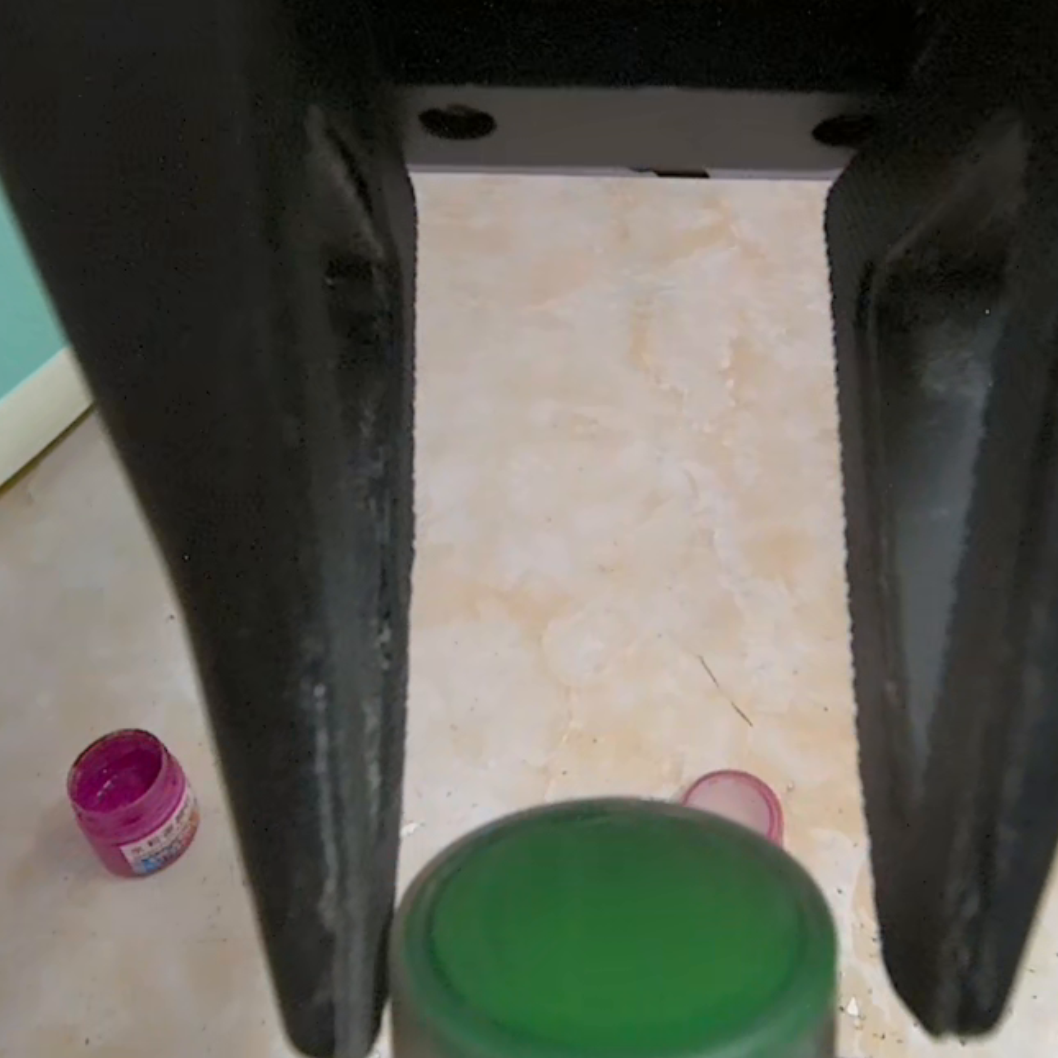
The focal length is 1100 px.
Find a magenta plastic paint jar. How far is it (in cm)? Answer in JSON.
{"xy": [130, 786], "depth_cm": 35.2}
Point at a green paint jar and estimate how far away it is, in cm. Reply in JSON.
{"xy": [611, 978], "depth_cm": 7.5}
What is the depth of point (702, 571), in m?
0.437
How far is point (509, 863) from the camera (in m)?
0.086
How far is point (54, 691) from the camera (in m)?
0.409
